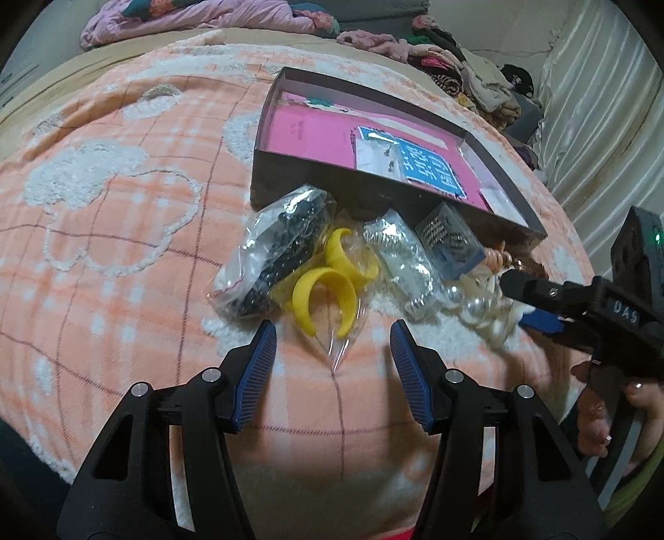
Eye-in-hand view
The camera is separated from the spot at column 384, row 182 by 14.4 cm.
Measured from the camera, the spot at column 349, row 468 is 9.4 cm away.
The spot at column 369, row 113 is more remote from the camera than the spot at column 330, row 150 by 9.4 cm.
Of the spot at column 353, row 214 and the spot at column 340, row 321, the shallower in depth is the spot at column 340, row 321.
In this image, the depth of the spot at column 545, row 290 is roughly 11.0 cm.
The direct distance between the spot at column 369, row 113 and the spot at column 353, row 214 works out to 22.7 cm.
